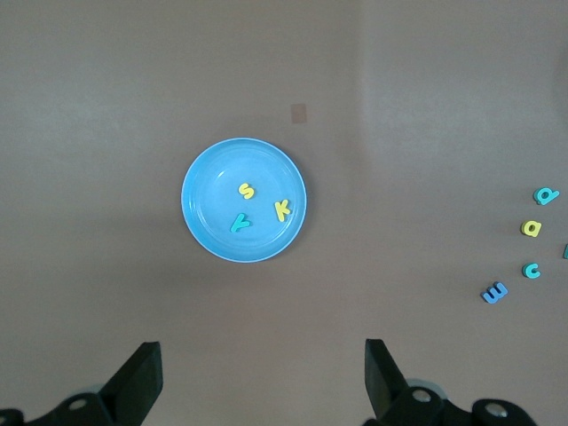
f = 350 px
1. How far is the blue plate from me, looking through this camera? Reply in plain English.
From where the picture was taken, the blue plate is about 554mm away.
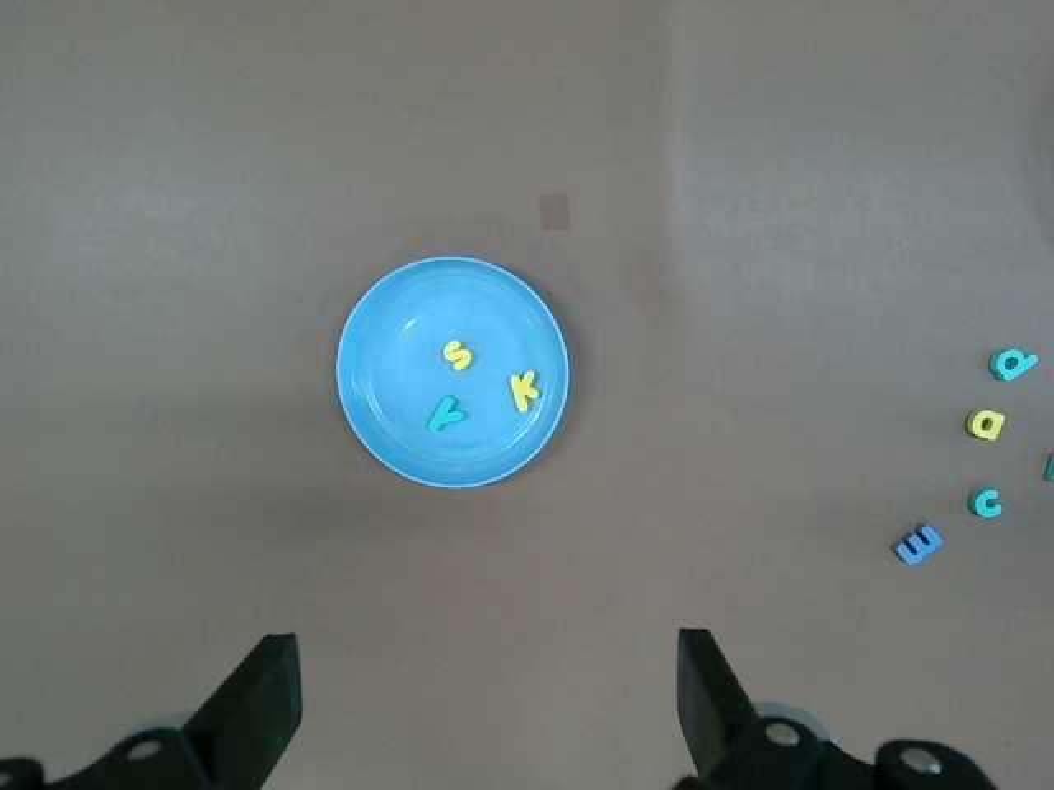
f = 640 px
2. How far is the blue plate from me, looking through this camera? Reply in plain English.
From where the picture was taken, the blue plate is about 554mm away.
